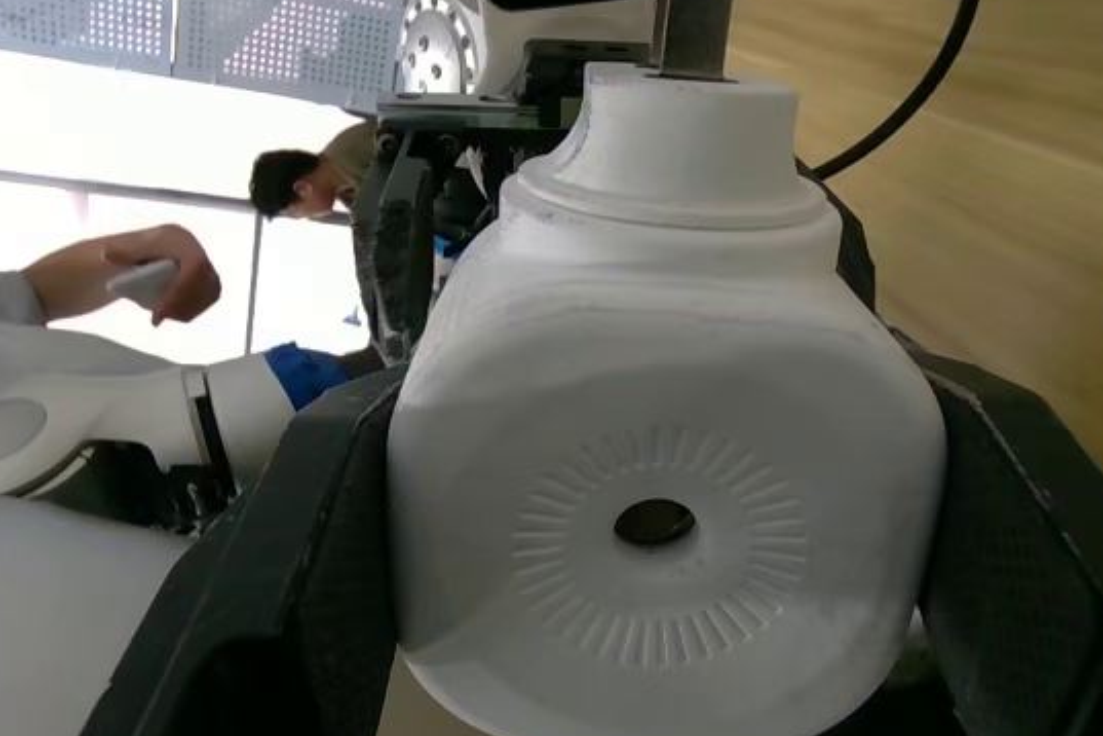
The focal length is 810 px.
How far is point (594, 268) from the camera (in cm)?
7.9
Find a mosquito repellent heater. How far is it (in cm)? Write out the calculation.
Pixel: (658, 504)
Edge pixels: (401, 394), (940, 432)
Size in the image = √((940 − 401)² + (432 − 394)²) = 540 px
Physical size ≈ 5.3 cm
Distance = focal length × physical size ÷ size in the image = 810 × 5.3 ÷ 540 = 8.0 cm
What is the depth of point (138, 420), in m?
0.32
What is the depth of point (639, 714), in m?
0.09
